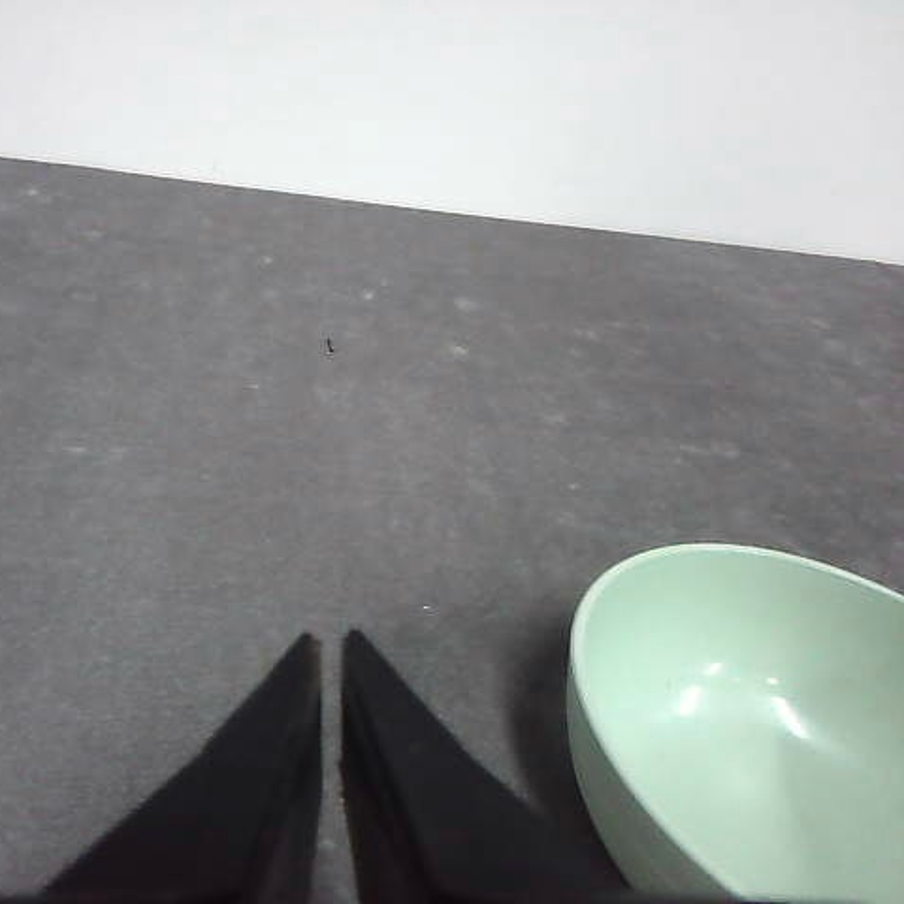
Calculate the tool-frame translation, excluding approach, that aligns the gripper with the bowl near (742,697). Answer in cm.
Right: 13.9 cm, down: 11.0 cm
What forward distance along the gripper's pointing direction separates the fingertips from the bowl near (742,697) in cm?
14.1 cm
